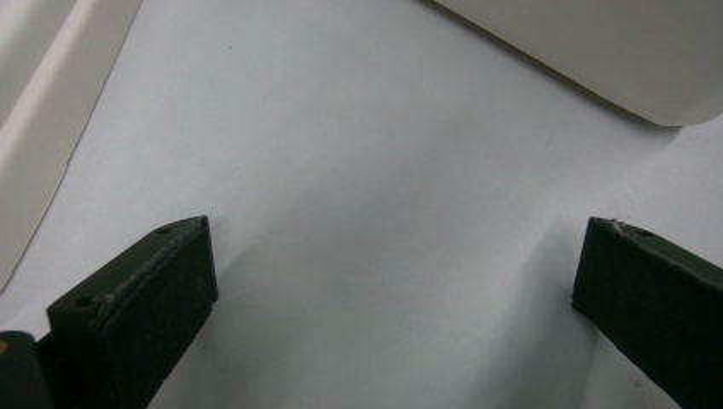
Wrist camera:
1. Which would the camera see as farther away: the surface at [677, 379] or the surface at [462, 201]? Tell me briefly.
It's the surface at [462, 201].
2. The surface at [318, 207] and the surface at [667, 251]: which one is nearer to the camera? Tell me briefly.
Pretty sure it's the surface at [667, 251].
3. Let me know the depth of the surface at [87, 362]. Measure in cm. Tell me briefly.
About 5.0 cm from the camera.
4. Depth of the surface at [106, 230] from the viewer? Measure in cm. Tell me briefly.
Depth: 10.4 cm.
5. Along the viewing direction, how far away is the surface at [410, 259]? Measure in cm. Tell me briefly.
10.4 cm, roughly.
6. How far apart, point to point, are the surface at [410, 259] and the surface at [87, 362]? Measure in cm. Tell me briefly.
7.4 cm
